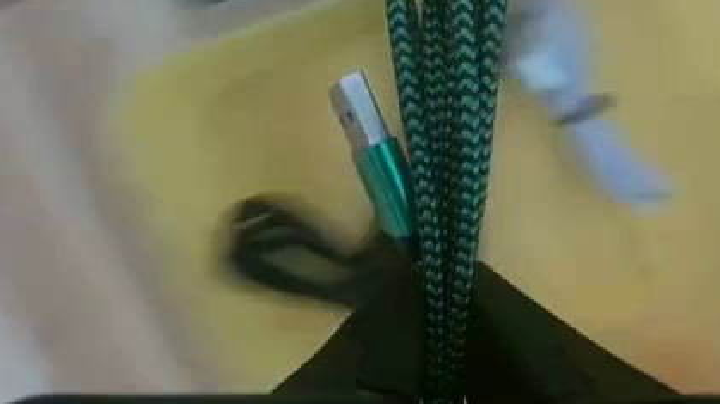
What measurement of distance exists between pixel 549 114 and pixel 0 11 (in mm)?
222

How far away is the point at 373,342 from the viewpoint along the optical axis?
0.071m

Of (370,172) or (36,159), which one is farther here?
(36,159)

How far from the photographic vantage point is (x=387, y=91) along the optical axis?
0.229 metres

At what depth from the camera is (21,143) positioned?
0.220 m

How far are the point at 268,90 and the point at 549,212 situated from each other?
0.133 metres

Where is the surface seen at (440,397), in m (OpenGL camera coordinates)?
(0.013, -0.032, -0.093)

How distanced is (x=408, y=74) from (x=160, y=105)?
0.498 feet

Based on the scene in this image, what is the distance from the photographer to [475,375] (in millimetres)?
87

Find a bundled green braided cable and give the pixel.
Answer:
[439, 131]

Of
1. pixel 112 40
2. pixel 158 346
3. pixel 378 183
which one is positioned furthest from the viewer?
pixel 158 346

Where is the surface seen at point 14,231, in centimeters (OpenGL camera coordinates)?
(-13.6, -1.1, -22.6)

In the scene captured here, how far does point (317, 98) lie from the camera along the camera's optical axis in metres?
0.229

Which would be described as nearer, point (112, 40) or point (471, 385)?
point (471, 385)

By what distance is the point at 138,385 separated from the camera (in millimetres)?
242

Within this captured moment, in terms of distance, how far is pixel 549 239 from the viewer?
0.250m

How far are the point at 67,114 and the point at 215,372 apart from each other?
0.121 meters

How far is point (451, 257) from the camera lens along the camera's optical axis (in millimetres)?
94
